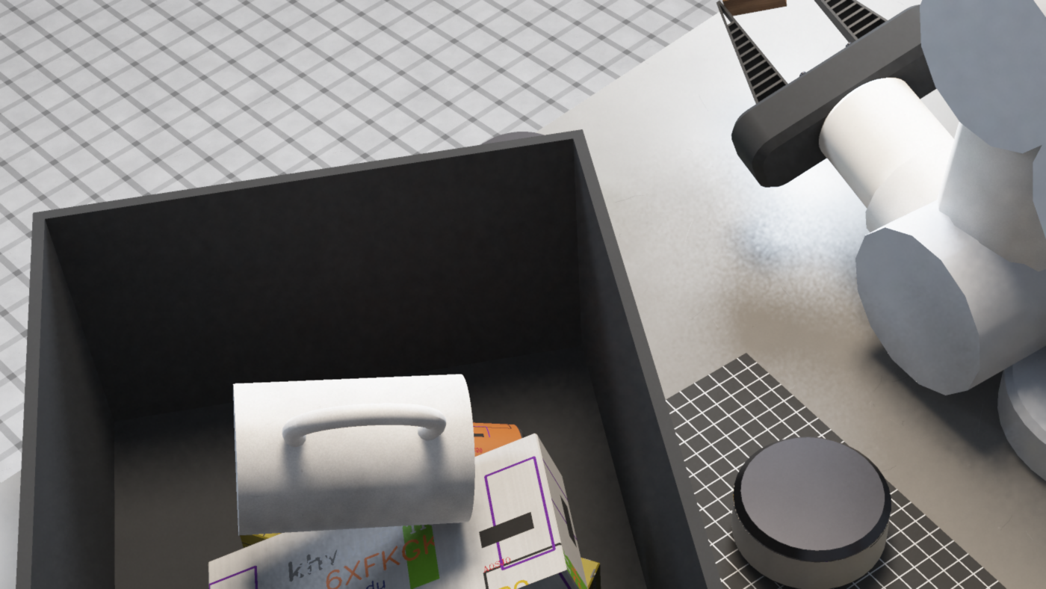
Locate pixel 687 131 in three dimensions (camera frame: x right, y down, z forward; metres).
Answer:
(0.115, -0.114, 1.200)

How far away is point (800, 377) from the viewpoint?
3.396 ft

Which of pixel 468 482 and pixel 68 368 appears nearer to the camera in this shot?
pixel 468 482

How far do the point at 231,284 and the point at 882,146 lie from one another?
391mm

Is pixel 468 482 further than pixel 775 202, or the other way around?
pixel 775 202

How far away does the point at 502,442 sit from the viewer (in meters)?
0.934

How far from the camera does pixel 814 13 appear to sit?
1287mm

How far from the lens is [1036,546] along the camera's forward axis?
0.940 m

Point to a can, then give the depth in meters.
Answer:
(811, 513), 0.920 meters

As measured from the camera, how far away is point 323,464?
0.804m

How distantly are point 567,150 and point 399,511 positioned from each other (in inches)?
9.27

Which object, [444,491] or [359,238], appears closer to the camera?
[444,491]

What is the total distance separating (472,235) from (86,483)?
0.827ft

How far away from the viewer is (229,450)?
1014 millimetres

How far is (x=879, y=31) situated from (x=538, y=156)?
25.8cm

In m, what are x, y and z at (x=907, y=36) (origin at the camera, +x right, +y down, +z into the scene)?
(0.236, -0.159, 1.055)

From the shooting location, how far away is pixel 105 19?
278.1cm

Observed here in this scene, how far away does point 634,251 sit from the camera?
1.119 meters
